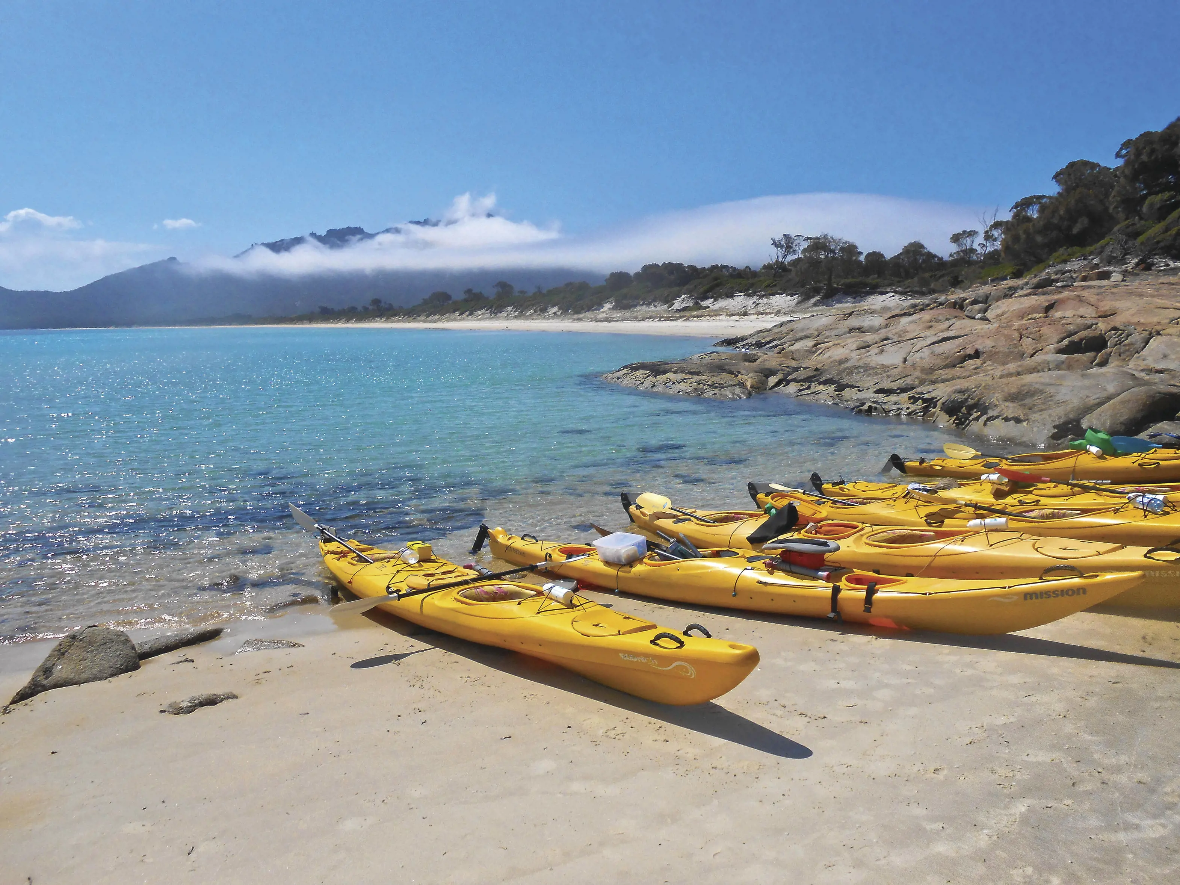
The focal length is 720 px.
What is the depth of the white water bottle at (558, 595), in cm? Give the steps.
Opposite edges: (542, 585), (573, 603)
True size: about 28.7 cm
Size in the image = sqrt((573 - 542)^2 + (603 - 585)^2) = 36 px
Depth = focal length * true size / size in the image = 720 * 28.7 / 36 = 574.0 cm
